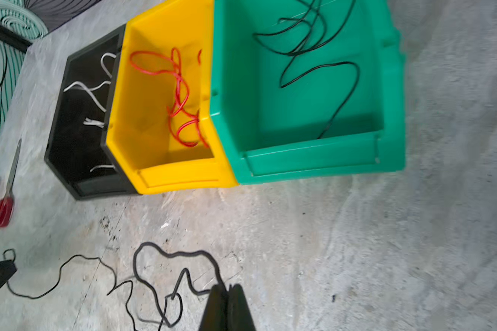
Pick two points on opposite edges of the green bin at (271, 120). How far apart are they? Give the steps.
Actual span ≈ 12.5 cm
Edges: (213, 57), (402, 55)
Apparent span = √((402 − 213)² + (57 − 55)²) = 189 px
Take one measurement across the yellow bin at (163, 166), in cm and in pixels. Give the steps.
Actual span ≈ 18.3 cm
Edges: (154, 7), (174, 190)
Apparent span = √((174 − 154)² + (190 − 7)²) = 184 px
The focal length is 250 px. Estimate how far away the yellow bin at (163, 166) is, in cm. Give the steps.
Depth = focal length × actual span / apparent span = 250 × 18.3 / 184 = 24.9 cm
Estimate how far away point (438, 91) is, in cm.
18.9
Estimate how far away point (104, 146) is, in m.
0.254
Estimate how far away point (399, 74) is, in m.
0.137
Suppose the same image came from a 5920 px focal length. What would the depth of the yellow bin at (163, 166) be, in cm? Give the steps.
Depth = focal length × actual span / apparent span = 5920 × 18.3 / 184 = 588.8 cm
